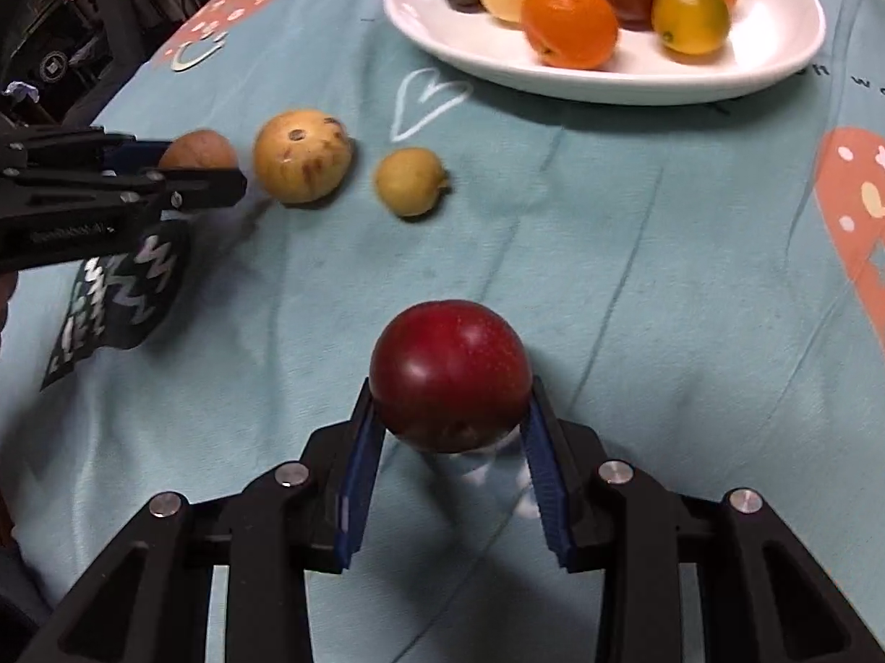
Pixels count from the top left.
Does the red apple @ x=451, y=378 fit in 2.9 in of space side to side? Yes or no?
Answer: Yes.
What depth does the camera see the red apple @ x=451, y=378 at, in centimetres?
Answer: Roughly 9.9 cm.
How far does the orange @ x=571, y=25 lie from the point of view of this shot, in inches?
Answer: Roughly 6.2 in.
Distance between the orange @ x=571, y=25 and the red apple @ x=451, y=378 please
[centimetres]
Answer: Roughly 14.7 cm.
